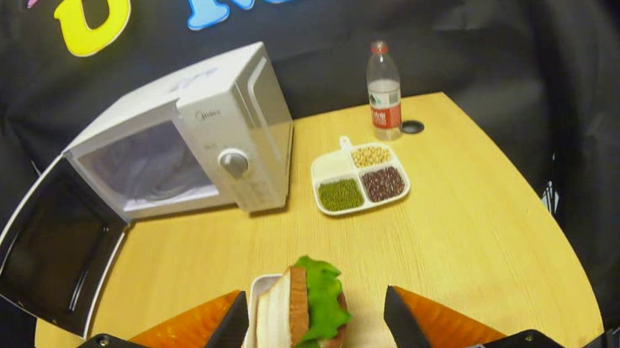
estimated width of the small white tray near (x=333, y=166) (mm): 155
nearer of the sandwich near (x=304, y=316) and the microwave near (x=184, y=150): sandwich
range to the small white tray near (x=333, y=166) (mm): 479
